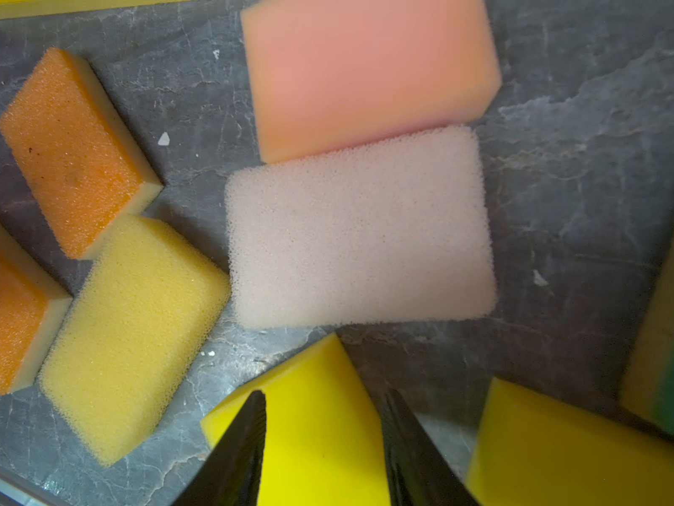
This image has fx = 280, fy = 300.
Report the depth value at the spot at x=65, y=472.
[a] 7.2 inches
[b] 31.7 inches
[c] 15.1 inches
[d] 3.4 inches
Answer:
[a] 7.2 inches
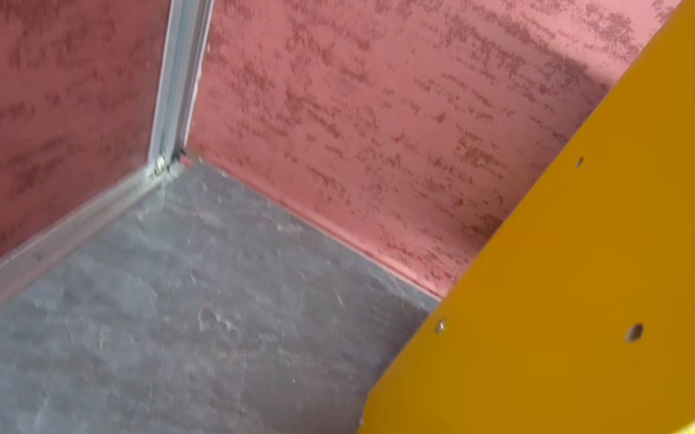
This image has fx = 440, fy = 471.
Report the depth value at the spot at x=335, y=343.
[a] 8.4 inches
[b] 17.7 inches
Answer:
[b] 17.7 inches
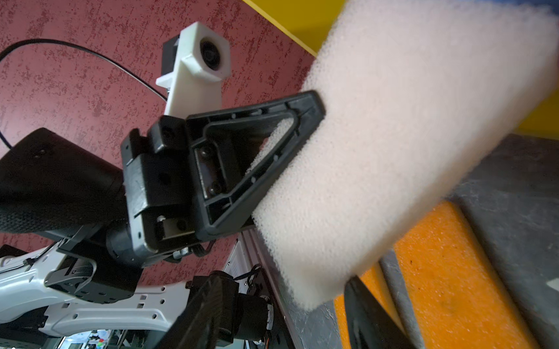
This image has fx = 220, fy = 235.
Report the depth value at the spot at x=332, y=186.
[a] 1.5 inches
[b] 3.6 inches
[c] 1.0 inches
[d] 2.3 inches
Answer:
[b] 3.6 inches
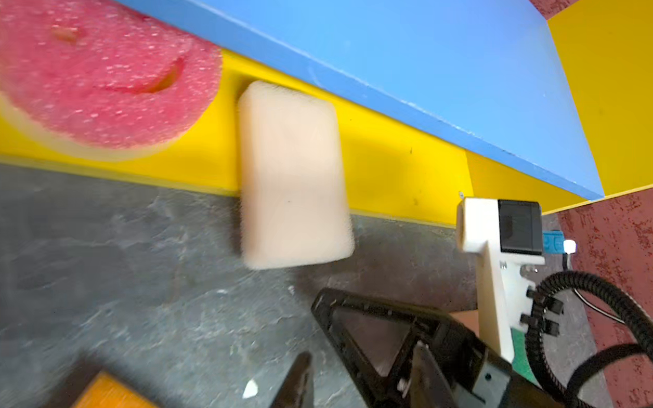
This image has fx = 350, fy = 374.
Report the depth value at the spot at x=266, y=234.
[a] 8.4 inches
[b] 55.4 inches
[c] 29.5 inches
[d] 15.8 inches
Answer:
[a] 8.4 inches
